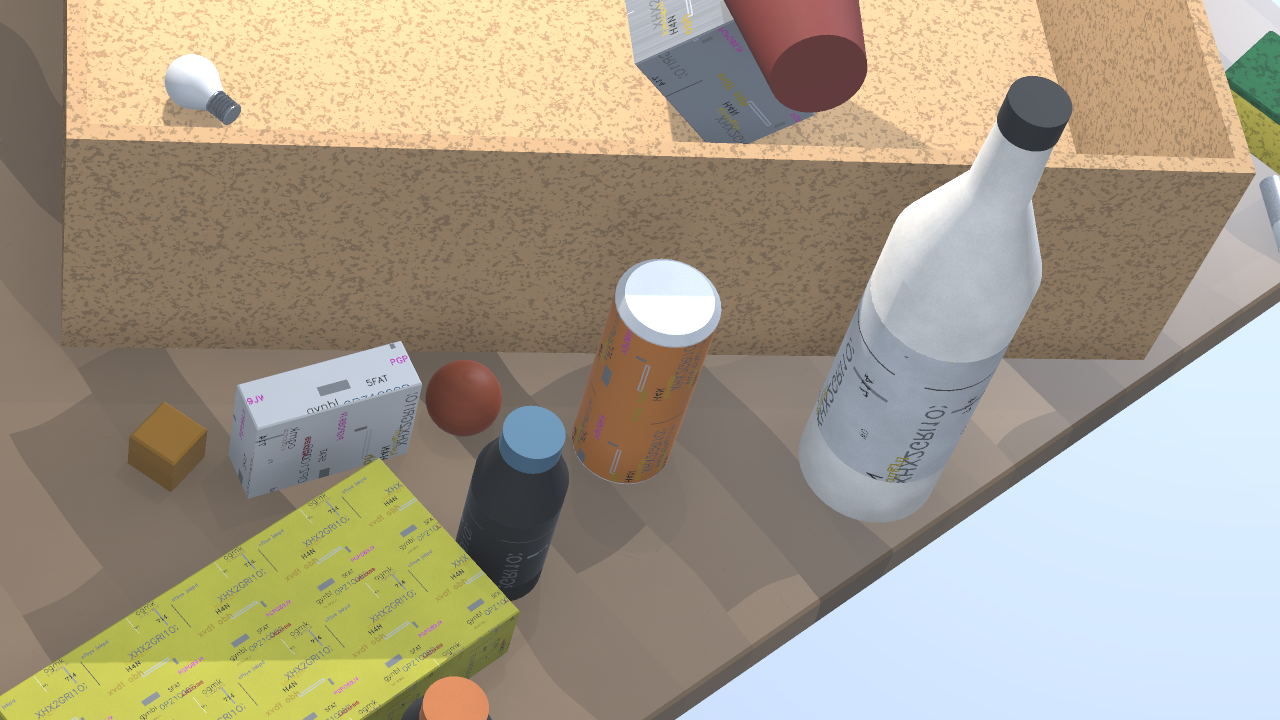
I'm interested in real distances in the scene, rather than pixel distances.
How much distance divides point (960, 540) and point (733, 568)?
1165mm

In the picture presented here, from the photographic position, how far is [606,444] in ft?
4.474

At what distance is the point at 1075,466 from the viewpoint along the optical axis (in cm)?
258.7

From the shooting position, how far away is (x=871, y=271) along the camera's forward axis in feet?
4.607

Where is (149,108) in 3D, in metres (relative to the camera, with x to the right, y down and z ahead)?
(-0.271, -0.139, 1.472)

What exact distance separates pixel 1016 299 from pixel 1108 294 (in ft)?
0.659

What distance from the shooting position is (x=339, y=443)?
1.338m

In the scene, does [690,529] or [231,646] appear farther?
[690,529]

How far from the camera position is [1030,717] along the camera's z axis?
7.921ft

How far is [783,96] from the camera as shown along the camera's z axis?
1.369 metres

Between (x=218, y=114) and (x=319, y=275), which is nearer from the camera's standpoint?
(x=319, y=275)

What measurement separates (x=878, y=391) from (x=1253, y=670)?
128.2 cm

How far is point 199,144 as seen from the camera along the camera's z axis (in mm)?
1254

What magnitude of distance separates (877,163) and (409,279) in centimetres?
24.6

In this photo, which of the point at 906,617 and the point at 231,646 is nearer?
the point at 231,646

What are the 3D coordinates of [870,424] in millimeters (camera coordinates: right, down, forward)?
(117, 33, 1345)

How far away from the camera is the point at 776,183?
1.331 meters
